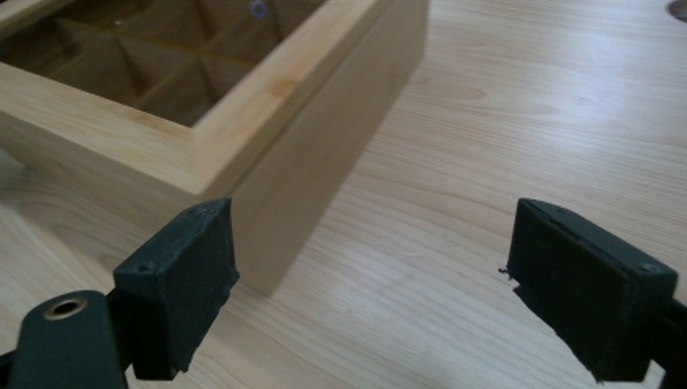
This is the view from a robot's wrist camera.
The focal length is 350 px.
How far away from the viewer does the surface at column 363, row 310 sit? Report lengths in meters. About 0.171 m.
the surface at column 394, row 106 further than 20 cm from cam Yes.
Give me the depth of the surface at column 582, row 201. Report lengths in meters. About 0.192 m.
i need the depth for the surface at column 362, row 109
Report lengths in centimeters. About 21.0 cm.
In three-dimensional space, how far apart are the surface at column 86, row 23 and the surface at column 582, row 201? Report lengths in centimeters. About 33.9 cm.
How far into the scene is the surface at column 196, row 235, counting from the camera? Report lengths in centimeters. About 7.2 cm.
